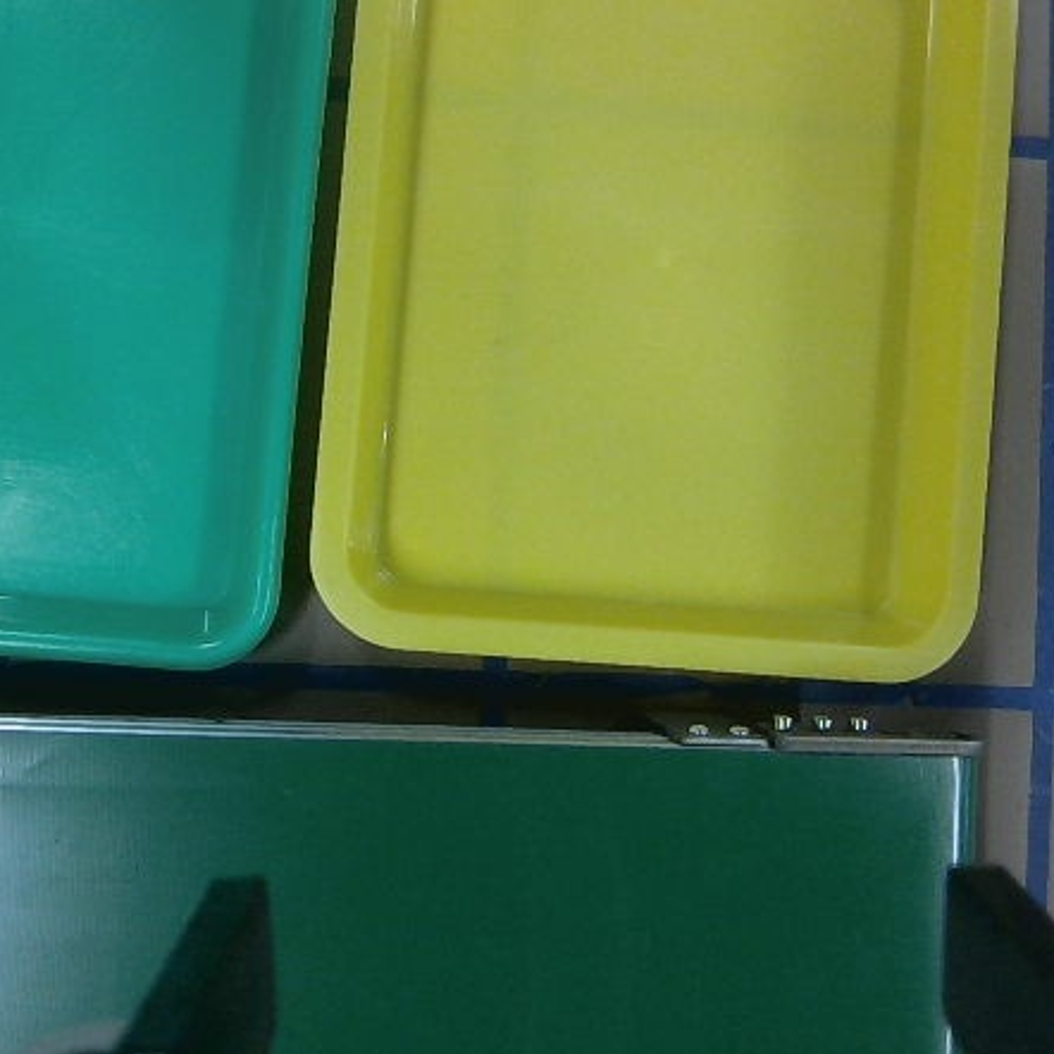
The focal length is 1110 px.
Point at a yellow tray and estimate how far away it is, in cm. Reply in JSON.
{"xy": [664, 339], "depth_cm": 45.8}
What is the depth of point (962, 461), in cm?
44.2
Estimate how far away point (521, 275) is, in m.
0.452
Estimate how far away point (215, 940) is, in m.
0.127
